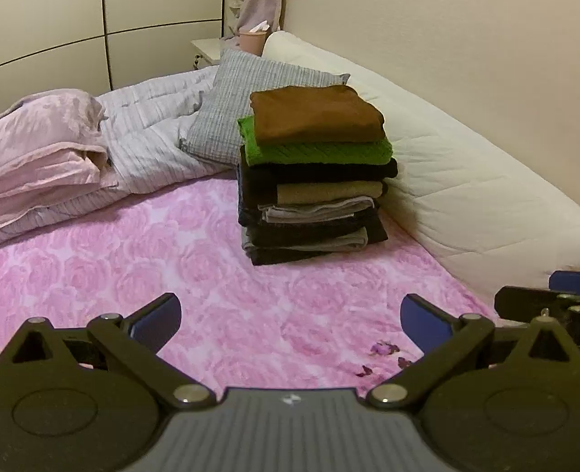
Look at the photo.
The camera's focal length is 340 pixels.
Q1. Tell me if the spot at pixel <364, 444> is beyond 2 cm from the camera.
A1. yes

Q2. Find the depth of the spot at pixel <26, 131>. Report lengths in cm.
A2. about 65.7 cm

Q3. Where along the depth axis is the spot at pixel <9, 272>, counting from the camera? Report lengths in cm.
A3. about 63.9 cm

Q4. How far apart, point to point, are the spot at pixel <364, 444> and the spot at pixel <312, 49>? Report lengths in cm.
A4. about 138.1 cm

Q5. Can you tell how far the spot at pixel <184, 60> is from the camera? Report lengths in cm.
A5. about 200.4 cm

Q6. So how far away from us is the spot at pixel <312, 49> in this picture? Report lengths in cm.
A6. about 119.1 cm

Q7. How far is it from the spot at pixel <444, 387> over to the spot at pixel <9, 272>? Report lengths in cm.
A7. about 94.8 cm

